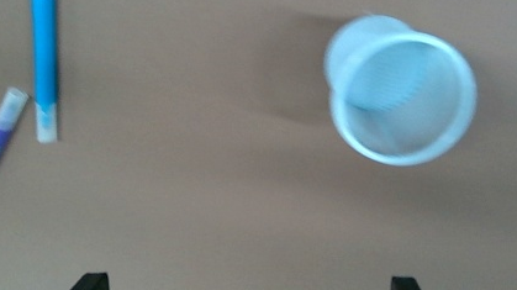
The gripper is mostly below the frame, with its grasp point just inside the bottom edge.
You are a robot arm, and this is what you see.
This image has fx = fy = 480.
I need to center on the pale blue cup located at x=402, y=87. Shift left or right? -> right
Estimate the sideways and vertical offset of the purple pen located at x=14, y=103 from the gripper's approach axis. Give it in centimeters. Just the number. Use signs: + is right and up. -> [-21.8, 4.1]
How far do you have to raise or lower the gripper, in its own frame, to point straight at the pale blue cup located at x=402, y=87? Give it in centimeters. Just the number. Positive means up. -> 5.5
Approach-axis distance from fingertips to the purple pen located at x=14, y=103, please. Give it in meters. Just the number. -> 0.246
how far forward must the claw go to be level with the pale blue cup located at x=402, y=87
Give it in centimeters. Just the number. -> 24.4
